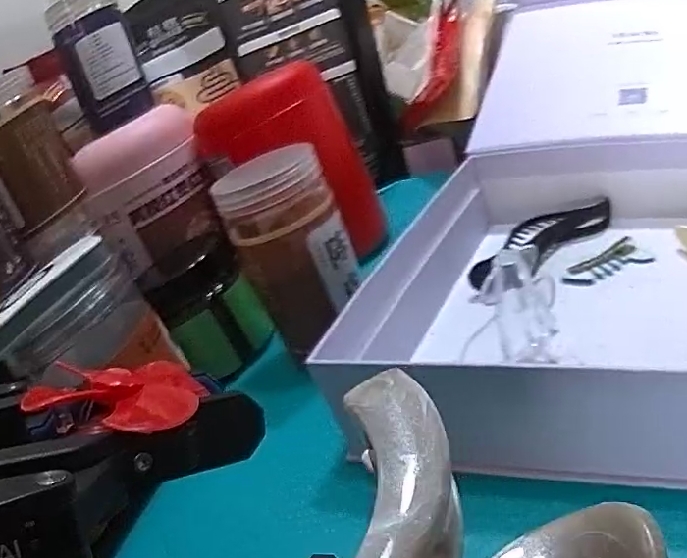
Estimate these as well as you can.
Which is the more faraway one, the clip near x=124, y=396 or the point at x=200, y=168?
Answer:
point at x=200, y=168
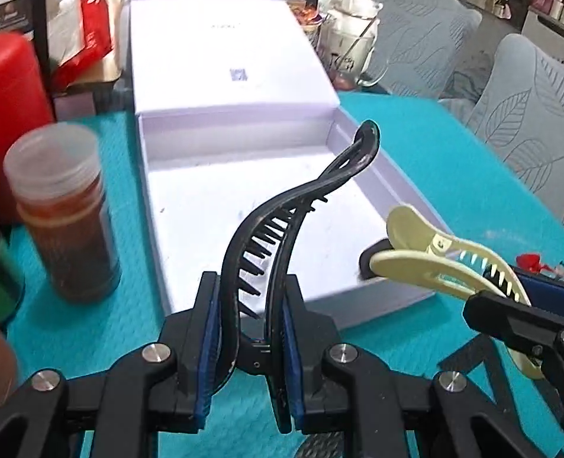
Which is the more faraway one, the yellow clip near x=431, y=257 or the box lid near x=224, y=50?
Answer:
box lid
